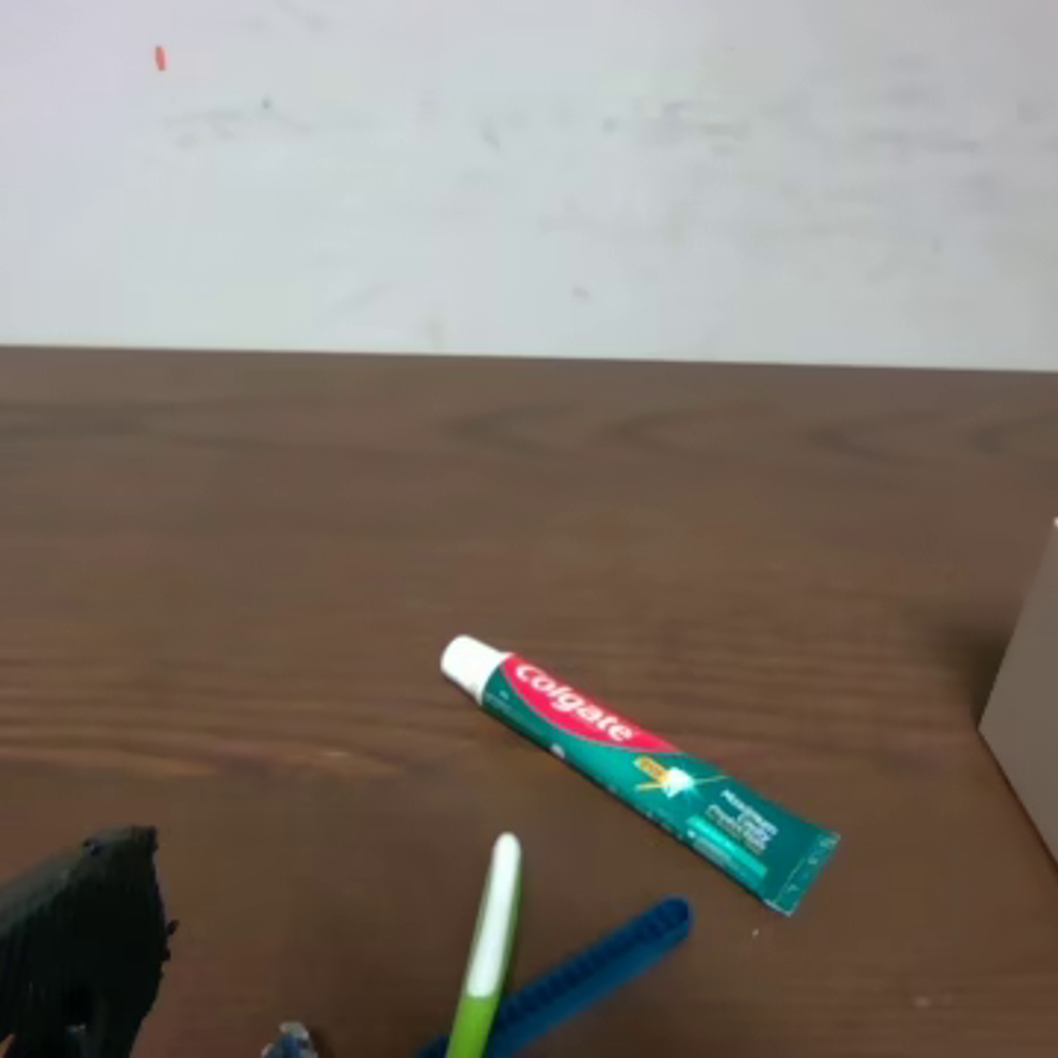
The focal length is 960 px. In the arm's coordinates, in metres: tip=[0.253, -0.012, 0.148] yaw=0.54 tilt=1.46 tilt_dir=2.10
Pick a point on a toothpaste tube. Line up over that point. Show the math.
Toothpaste tube: pixel (715, 812)
Where the gripper would land: below the image
Offset right in the image ≈ 0.047 m
Offset up in the image ≈ 0.137 m
Image right, in the arm's axes = (cos(yaw), sin(yaw)) = (cos(0.54), sin(0.54)) = (0.858, 0.514)
Image up, in the arm's axes = (-sin(yaw), cos(yaw)) = (-0.514, 0.858)
Move = offset right × image right + offset up × image up = 0.047 × (0.858, 0.514) + 0.137 × (-0.514, 0.858) = (-0.030, 0.142) m
New position = tip + move = (0.253, -0.012) + (-0.030, 0.142) = (0.223, 0.130) m
Distance to move = √((-0.030)² + 0.142²) = 0.145 m
Lined up before moving (within 0.02 m)? 0.145 ≥ 0.02, so no
